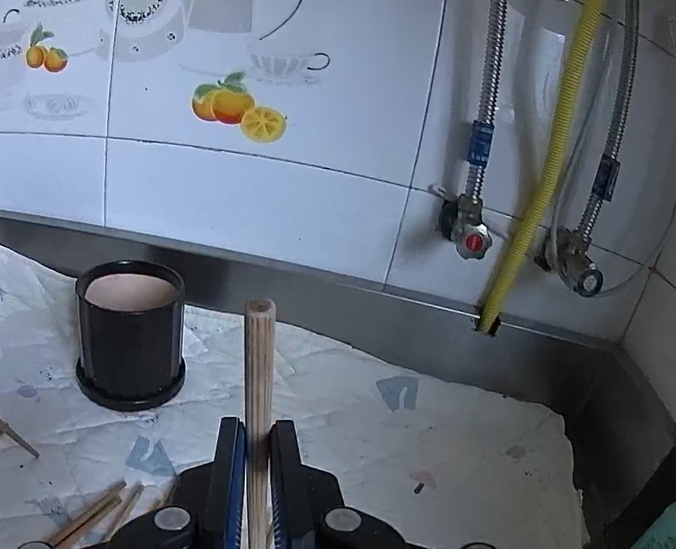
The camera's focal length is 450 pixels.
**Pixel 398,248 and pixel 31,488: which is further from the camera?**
pixel 398,248

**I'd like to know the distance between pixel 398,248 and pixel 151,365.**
around 277 mm

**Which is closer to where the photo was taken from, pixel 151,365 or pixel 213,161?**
pixel 151,365

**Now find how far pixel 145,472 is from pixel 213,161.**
around 315 mm

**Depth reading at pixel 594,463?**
around 448 mm

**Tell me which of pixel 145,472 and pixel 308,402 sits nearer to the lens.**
pixel 145,472

